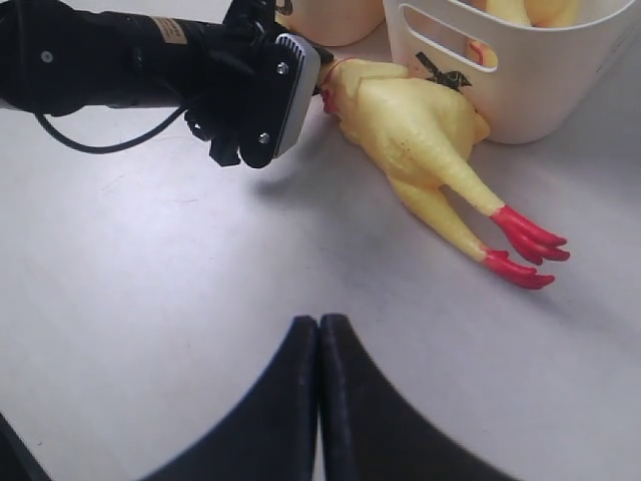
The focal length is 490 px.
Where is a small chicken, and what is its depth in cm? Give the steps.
Location: (417, 127)
Edges: (356, 59), (548, 283)
Apparent size = sqrt((548 - 356)**2 + (283 - 59)**2) = 295 px
Actual size ~ 21.3 cm
Depth = focal length * actual size / apparent size = 490 * 21.3 / 295 = 35.4 cm
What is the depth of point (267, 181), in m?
0.445
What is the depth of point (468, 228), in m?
0.369
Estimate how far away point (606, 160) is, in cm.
39.2
